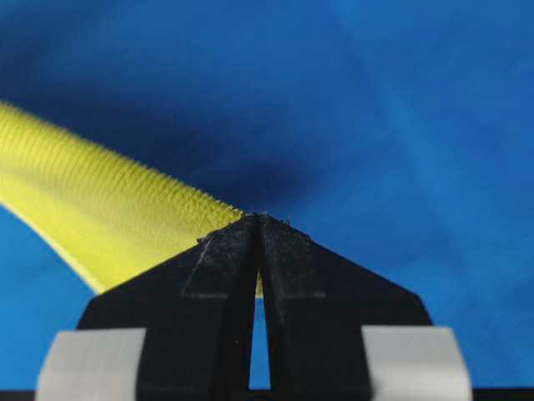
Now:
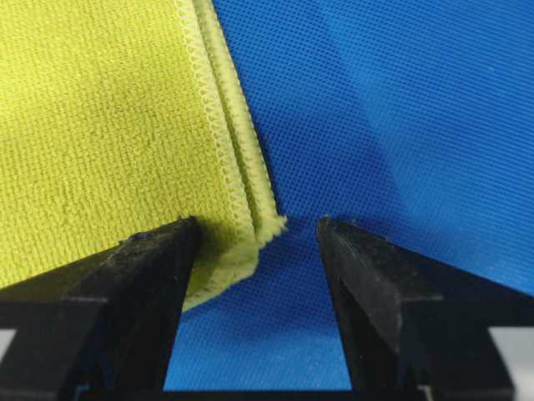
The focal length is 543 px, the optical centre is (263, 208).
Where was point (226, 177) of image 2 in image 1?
moved
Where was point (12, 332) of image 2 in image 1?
on the gripper
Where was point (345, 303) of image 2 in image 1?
on the gripper
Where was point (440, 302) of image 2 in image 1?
on the gripper
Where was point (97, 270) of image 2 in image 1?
on the gripper
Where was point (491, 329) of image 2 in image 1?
on the gripper
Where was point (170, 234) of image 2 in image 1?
on the gripper
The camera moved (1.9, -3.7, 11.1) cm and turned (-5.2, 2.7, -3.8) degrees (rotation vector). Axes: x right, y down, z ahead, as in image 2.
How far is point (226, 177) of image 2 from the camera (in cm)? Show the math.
In image 1: it moved, so can't triangulate
Depth by eye ≈ 15.7 cm
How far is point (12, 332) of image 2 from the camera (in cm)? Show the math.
In image 1: it moves with the camera, so can't triangulate
Depth by eye ≈ 7.8 cm
